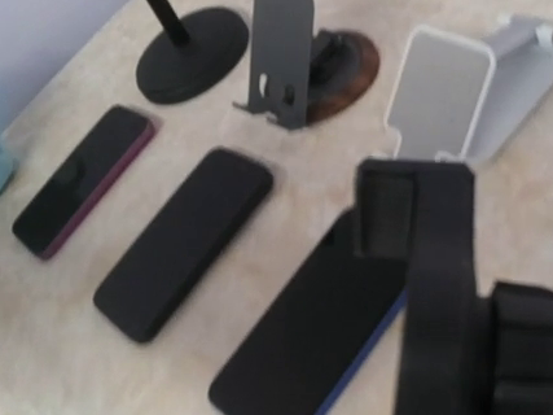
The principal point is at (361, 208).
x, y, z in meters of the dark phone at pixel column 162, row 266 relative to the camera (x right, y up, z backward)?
-0.135, -0.040, -0.437

